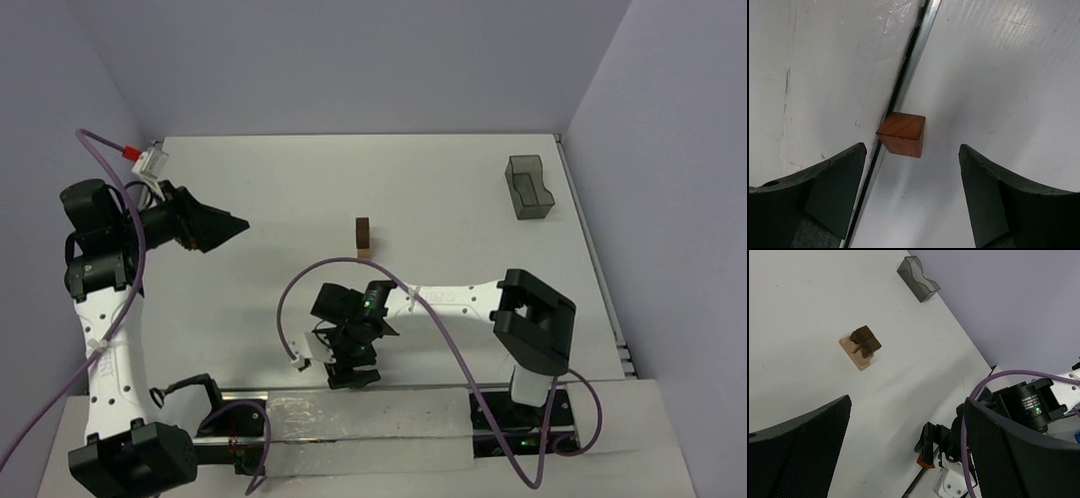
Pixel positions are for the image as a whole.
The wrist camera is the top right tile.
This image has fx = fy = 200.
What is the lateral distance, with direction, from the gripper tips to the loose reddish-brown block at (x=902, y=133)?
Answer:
left: 0.6 centimetres
